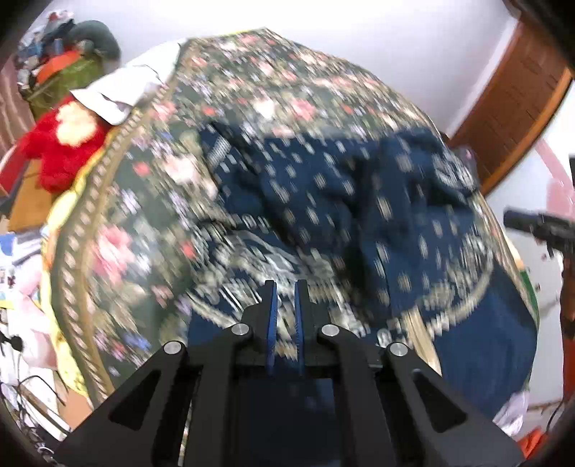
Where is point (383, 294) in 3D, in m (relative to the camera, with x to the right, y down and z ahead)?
(0.079, 0.052, 0.165)

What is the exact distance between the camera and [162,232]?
20.5cm

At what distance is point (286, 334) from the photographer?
0.194 m

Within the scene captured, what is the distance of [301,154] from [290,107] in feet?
0.472

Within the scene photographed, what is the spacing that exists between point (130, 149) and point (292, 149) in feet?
0.764

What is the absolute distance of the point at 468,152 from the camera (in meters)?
1.287

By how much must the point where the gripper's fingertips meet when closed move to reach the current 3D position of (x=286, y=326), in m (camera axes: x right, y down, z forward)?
(-0.001, 0.056, 0.069)

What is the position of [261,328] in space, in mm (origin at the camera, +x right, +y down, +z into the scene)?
(-10, 38, 80)

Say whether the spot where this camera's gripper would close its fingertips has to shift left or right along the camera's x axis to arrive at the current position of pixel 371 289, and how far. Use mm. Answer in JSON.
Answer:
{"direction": "right", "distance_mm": 71}

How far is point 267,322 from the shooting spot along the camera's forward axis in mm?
84

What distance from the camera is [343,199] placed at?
0.260 meters

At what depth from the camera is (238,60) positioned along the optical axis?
45.1 centimetres

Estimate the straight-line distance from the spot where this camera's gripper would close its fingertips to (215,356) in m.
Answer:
0.073

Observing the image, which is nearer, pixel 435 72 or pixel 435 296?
pixel 435 296

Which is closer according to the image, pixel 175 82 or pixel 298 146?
pixel 298 146

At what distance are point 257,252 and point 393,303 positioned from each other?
0.149 m

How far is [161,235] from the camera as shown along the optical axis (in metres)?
0.203

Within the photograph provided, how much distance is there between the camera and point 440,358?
122mm

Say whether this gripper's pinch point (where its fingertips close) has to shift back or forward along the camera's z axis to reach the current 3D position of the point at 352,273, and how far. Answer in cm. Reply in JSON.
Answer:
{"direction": "forward", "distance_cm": 7.5}

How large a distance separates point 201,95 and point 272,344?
446mm

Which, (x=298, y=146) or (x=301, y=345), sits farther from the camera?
(x=298, y=146)

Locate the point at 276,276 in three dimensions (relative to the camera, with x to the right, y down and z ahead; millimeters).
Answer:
(-12, 47, 229)

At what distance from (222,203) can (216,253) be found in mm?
64

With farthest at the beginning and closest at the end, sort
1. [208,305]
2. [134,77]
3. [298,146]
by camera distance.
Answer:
1. [134,77]
2. [298,146]
3. [208,305]

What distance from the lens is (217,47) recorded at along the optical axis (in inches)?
18.51

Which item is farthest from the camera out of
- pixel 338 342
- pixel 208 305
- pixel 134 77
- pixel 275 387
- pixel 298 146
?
pixel 134 77

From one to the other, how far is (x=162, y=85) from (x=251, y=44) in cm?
32.5
